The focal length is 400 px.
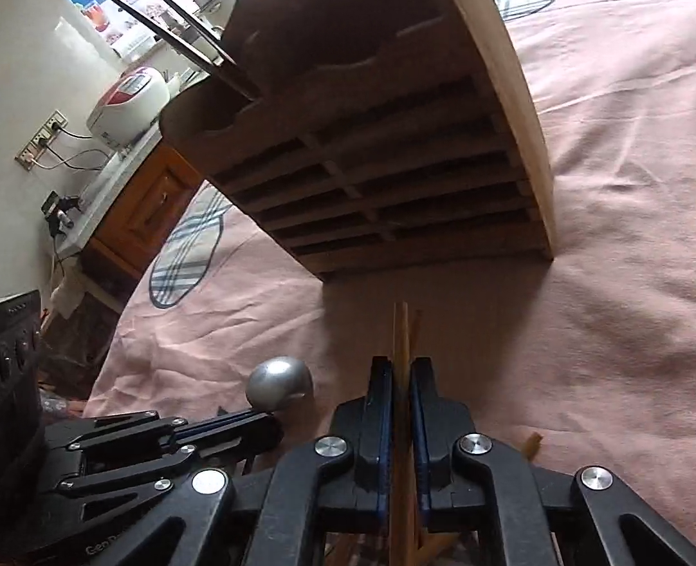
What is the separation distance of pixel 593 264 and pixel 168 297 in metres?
0.357

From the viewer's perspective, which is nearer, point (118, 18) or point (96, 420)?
point (96, 420)

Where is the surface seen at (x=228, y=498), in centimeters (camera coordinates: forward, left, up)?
(6.8, 2.5, -4.3)

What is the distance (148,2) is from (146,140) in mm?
1235

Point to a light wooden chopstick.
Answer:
[402, 340]

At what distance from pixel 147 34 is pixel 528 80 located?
189.6 centimetres

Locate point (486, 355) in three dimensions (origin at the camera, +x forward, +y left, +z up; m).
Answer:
(0.154, -0.056, -0.030)

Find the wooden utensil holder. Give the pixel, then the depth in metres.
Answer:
(388,147), 0.139 metres

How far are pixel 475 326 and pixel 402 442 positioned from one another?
0.079m

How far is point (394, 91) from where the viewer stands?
116mm

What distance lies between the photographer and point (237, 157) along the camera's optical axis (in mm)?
167

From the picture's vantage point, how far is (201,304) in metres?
0.313

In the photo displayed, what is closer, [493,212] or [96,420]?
[493,212]

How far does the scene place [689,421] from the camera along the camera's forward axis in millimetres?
89

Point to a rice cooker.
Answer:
[127, 105]

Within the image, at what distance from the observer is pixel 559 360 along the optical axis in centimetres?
13.4

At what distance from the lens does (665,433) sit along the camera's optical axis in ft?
0.306

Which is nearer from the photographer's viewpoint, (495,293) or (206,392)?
(495,293)

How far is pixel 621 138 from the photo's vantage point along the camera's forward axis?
167 millimetres

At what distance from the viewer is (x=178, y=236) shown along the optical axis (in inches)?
17.57
